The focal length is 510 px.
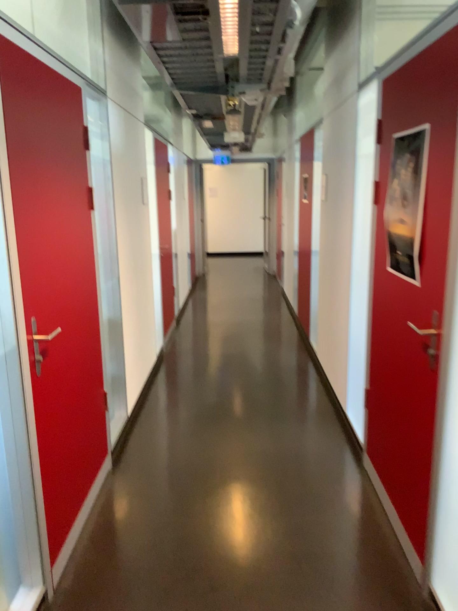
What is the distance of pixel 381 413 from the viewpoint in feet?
8.08

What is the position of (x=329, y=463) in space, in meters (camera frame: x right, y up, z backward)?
(0.59, -0.96, -2.96)

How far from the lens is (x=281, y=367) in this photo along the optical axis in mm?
4492

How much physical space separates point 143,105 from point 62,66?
1.99m

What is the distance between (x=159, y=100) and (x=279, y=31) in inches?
98.7

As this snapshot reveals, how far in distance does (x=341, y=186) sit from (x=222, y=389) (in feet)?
5.93

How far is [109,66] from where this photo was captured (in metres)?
3.30

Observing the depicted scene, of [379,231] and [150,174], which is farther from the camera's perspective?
[150,174]

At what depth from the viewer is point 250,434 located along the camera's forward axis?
3320mm

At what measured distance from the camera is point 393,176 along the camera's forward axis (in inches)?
88.5

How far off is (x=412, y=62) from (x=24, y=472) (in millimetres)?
2191

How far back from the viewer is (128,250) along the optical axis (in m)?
3.77

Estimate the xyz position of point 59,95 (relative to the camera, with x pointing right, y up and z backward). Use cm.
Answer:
(-73, 88, -219)

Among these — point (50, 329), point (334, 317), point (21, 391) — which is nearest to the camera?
point (21, 391)

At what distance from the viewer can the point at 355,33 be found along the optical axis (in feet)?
10.2

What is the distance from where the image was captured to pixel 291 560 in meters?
2.18

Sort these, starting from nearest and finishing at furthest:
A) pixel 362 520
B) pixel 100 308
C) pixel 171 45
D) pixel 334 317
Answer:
pixel 362 520
pixel 171 45
pixel 100 308
pixel 334 317

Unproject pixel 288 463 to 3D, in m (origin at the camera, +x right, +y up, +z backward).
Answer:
(0.36, -0.96, -2.96)

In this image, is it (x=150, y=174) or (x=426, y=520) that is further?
(x=150, y=174)

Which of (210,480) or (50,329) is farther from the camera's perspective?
(210,480)

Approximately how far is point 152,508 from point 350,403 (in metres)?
1.36

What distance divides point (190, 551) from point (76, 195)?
172 cm

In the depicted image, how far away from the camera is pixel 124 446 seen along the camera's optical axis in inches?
125
